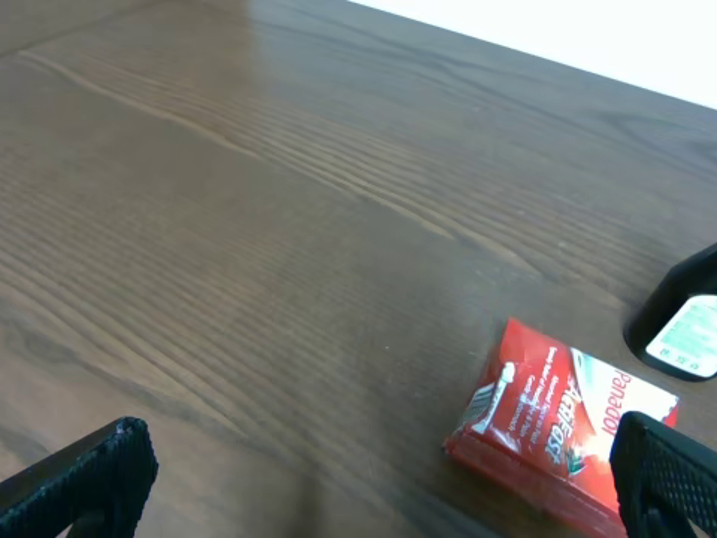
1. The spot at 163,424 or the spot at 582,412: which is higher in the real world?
The spot at 582,412
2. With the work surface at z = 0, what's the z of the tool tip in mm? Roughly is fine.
131 mm
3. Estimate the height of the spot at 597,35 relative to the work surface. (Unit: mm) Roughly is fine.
36 mm
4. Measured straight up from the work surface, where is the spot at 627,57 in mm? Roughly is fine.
22 mm
